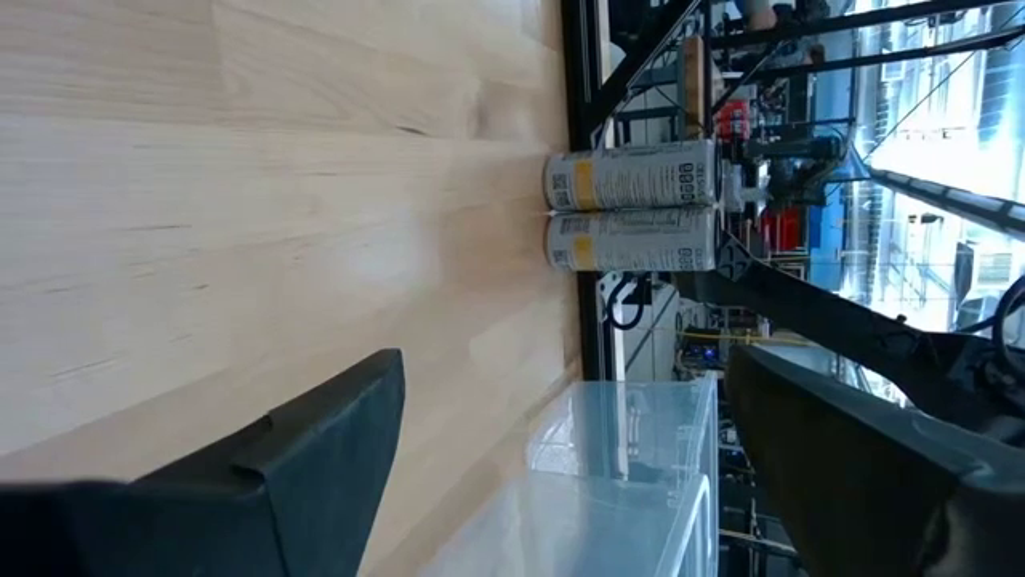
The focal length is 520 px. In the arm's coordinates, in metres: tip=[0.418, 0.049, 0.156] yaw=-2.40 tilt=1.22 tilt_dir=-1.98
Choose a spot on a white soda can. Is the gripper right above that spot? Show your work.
White soda can: at (635, 177)
Going straight down, the gripper lands at: (96, 346)
Gap right in the image ≈ 0.351 m
Gap up in the image ≈ 0.124 m
Image right, in the arm's axes = (cos(yaw), sin(yaw)) = (cos(-2.40), sin(-2.40)) = (-0.737, -0.675)
Image up, in the arm's axes = (-sin(yaw), cos(yaw)) = (0.675, -0.737)
Move = gap right * image right + gap up * image up = 0.351 * (-0.737, -0.675) + 0.124 * (0.675, -0.737) = (-0.175, -0.328) m
Target = tip + move = (0.418, 0.049) + (-0.175, -0.328) = (0.243, -0.279) m
Length of the move = sqrt((-0.175)^2 + (-0.328)^2) = 0.372 m
Lined up (within 0.02 m)? 0.372 >= 0.02, so no
